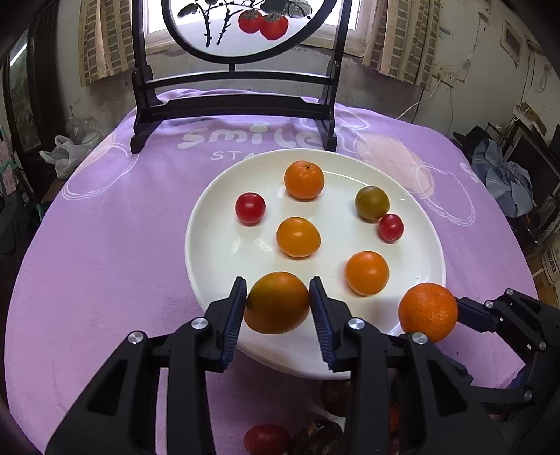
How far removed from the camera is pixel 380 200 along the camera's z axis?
212mm

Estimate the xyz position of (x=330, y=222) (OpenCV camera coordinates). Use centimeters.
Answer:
(5.8, -0.8, 22.8)

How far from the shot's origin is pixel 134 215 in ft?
0.698

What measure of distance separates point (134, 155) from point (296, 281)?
0.350 meters

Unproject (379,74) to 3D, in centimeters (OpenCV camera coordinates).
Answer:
(47.9, -72.7, 72.1)

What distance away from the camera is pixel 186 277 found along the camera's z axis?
17.9cm

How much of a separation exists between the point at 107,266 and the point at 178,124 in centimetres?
30.9

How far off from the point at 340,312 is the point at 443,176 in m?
0.400

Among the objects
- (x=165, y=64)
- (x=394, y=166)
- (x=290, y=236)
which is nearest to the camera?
(x=290, y=236)

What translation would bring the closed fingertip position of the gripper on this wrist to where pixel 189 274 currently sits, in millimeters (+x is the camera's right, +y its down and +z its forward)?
(-66, -1, 19)

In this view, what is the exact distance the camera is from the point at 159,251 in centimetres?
19.0

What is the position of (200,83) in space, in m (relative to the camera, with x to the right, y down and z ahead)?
(-0.352, -0.676, 0.779)

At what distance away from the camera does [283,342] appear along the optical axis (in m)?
0.147

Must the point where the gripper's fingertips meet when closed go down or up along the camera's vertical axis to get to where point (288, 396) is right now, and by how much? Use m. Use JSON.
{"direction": "down", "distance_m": 0.092}

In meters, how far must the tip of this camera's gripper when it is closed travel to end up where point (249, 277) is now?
0.059

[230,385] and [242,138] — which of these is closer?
[230,385]

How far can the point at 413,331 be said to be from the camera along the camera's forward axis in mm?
101

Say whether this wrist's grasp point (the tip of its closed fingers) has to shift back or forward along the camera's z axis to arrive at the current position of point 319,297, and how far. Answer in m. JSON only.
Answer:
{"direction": "back", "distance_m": 0.030}

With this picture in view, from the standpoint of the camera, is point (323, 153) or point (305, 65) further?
point (305, 65)

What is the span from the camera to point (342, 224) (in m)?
0.228

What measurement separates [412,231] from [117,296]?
0.321 metres

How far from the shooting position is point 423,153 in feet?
1.168

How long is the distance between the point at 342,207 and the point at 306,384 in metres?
0.190

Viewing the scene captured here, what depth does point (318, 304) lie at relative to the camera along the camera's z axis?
9.7 centimetres

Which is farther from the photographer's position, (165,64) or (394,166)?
(165,64)

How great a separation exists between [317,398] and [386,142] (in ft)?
1.374

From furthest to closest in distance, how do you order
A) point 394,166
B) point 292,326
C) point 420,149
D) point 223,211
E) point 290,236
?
1. point 420,149
2. point 394,166
3. point 223,211
4. point 290,236
5. point 292,326
